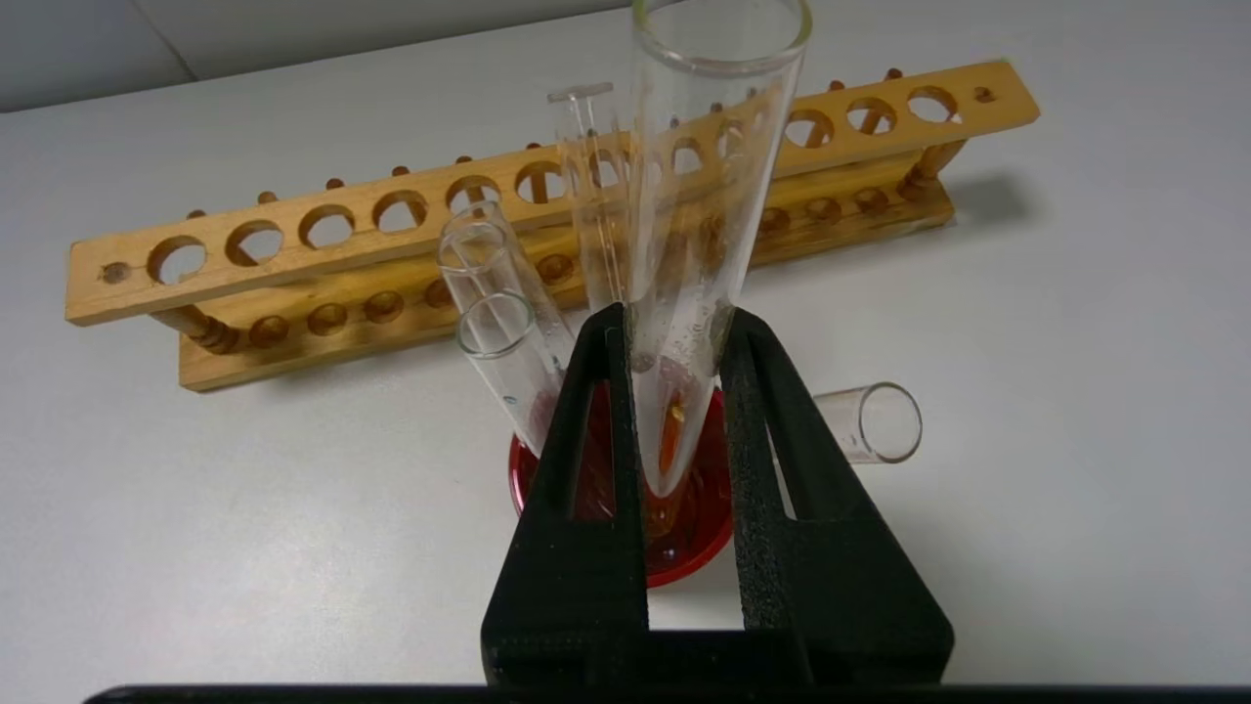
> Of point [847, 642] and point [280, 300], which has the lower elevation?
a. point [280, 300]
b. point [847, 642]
a
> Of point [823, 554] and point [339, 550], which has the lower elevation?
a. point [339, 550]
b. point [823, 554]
a
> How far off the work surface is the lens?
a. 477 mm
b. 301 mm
b
